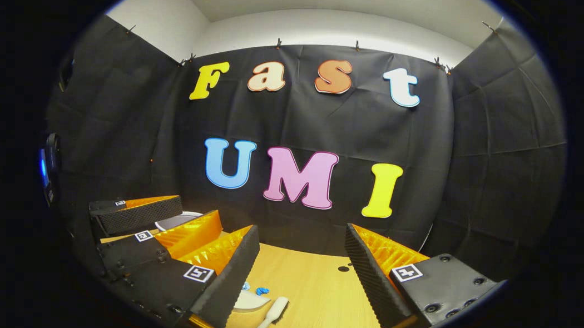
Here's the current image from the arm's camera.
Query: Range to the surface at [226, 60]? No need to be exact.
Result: Close to 1.17m.
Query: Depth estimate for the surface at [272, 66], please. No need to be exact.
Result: The camera is 1.05m from the surface at [272, 66].
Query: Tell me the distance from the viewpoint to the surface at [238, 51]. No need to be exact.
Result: The depth is 1.15m.
